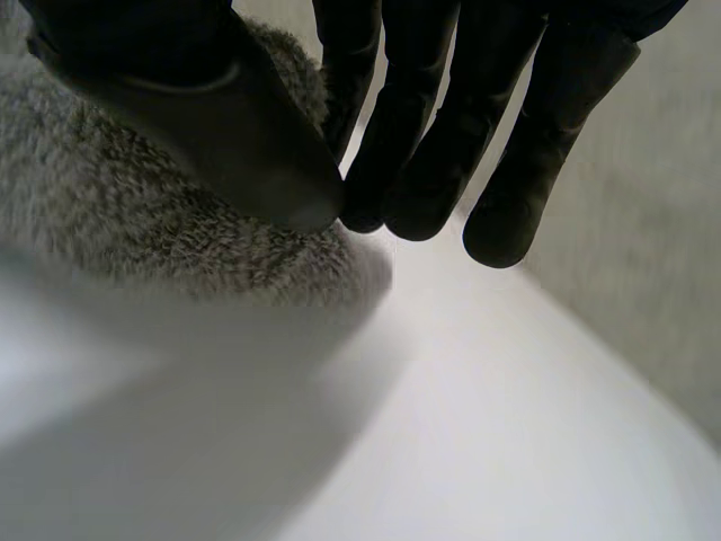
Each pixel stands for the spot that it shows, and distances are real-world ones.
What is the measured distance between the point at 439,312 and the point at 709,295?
401 mm

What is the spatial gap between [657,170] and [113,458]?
609 millimetres

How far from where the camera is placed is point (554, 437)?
12.07 inches

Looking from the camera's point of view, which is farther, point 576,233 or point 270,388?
point 576,233

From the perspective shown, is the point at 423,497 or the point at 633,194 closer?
the point at 423,497

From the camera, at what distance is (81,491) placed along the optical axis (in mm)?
119

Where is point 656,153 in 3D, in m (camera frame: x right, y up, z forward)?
(0.356, 0.134, 0.522)

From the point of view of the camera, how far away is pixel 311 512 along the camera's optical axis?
0.156 m

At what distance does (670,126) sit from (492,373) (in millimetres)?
405

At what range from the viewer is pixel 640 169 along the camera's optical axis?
1.746 ft

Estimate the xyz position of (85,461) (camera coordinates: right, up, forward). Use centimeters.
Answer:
(-7.7, -5.6, 12.5)

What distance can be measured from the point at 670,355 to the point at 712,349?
0.043 m

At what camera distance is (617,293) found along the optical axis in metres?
0.570

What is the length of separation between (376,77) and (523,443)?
1.804 ft

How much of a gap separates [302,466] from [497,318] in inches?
11.55

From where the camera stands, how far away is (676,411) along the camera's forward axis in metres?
0.567

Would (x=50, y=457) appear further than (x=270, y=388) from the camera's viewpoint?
No

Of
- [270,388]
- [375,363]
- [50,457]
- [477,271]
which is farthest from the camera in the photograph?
[477,271]

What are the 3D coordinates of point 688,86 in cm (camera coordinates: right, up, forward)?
(37.6, 20.4, 49.7)

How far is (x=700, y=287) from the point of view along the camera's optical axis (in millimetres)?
530

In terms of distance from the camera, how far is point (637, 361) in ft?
1.887

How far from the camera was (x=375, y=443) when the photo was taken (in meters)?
0.200

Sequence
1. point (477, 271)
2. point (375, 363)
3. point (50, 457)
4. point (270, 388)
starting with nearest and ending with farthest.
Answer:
point (50, 457) → point (270, 388) → point (375, 363) → point (477, 271)
